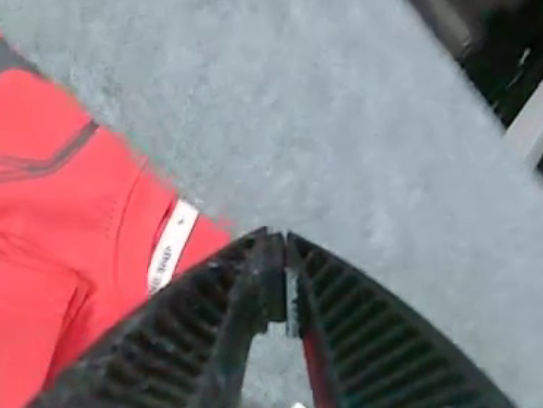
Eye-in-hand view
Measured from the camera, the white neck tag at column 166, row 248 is 28.8 cm away.
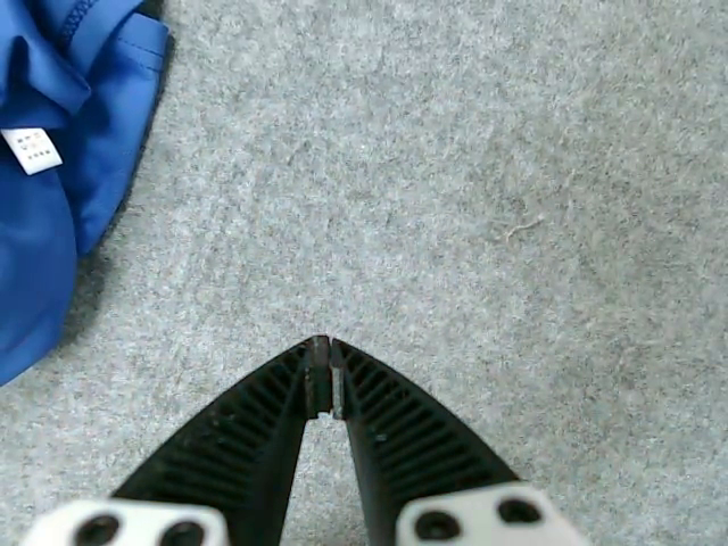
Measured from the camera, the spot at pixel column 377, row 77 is 23.1 cm away.
